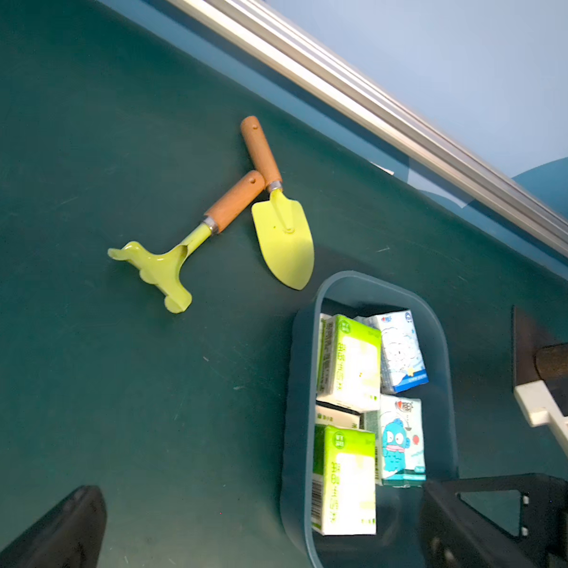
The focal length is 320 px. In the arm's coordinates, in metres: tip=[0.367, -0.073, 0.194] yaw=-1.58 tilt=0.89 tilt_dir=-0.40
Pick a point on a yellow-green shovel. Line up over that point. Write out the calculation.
Yellow-green shovel: pixel (281, 226)
Where the gripper would land: (165, 442)
Offset right in the image ~ 0.097 m
Offset up in the image ~ 0.194 m
Image right, in the arm's axes = (cos(yaw), sin(yaw)) = (cos(-1.58), sin(-1.58)) = (-0.009, -1.000)
Image up, in the arm's axes = (-sin(yaw), cos(yaw)) = (1.000, -0.009)
Move = offset right * image right + offset up * image up = 0.097 * (-0.009, -1.000) + 0.194 * (1.000, -0.009) = (0.193, -0.099) m
New position = tip + move = (0.367, -0.073) + (0.193, -0.099) = (0.560, -0.172) m
Length of the move = sqrt(0.193**2 + (-0.099)**2) = 0.217 m
Lined up before the move (within 0.02 m)? 0.217 >= 0.02, so no
